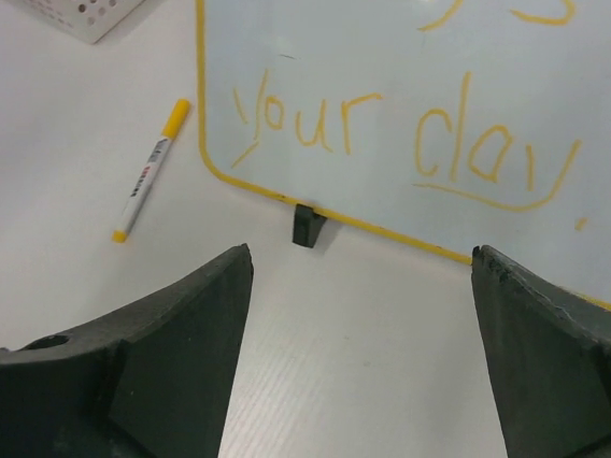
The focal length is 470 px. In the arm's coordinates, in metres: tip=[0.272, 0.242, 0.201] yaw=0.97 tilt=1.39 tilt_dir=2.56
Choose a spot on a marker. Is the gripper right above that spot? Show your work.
Marker: at (182, 108)
Going straight down, the gripper lands at: (387, 360)
Offset right in the picture ≈ -0.182 m
Offset up in the picture ≈ 0.222 m
Picture right, in the arm's axes = (cos(yaw), sin(yaw)) = (cos(0.97), sin(0.97)) = (0.565, 0.825)
Picture up, in the arm's axes = (-sin(yaw), cos(yaw)) = (-0.825, 0.565)
Move = offset right · picture right + offset up · picture up = -0.182 · (0.565, 0.825) + 0.222 · (-0.825, 0.565) = (-0.286, -0.025) m
Goal = tip + move = (0.272, 0.242) + (-0.286, -0.025) = (-0.014, 0.217) m
Distance to move = √((-0.286)² + (-0.025)²) = 0.287 m
Lined up (within 0.02 m)? 0.287 ≥ 0.02, so no
